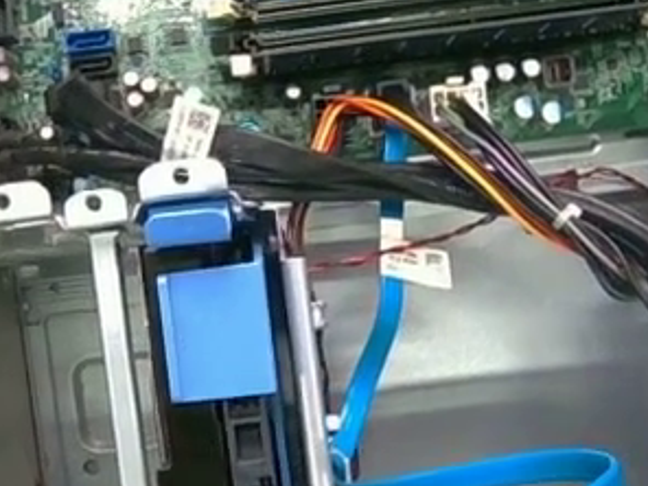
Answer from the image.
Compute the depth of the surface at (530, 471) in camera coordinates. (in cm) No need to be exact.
approximately 21 cm
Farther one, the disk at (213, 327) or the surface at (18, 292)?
the surface at (18, 292)
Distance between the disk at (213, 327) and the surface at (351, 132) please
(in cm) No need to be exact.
approximately 15 cm
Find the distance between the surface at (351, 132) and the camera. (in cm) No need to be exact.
approximately 31 cm
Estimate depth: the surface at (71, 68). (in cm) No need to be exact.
approximately 31 cm
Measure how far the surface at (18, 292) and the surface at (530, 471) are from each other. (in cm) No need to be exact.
approximately 20 cm
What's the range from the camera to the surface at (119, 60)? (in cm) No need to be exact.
approximately 31 cm
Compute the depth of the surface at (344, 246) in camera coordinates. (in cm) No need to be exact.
approximately 33 cm
